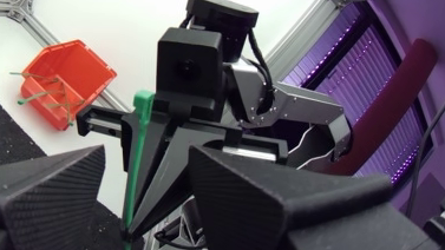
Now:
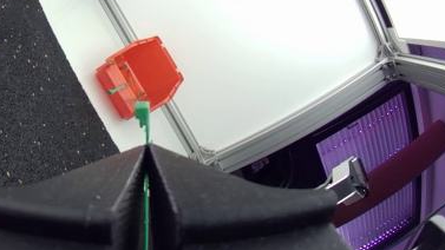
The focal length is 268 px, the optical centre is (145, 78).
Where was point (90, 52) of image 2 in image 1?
[12, 74]
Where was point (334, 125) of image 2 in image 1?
[314, 79]
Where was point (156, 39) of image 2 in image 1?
[78, 43]
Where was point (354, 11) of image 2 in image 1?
out of view
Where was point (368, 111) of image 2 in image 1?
[343, 55]
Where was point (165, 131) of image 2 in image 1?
hidden
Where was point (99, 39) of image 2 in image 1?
[24, 60]
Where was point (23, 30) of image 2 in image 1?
out of view
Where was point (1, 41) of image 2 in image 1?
out of view
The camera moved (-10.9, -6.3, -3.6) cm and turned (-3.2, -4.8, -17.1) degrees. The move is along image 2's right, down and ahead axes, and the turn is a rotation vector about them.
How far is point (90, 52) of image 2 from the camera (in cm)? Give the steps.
Match in image 1: (12, 74)
Lens distortion: too large to triangulate
Depth ~ 63.0 cm
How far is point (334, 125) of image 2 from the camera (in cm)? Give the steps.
Match in image 1: (314, 79)
Lens distortion: too large to triangulate
Depth ~ 214.8 cm
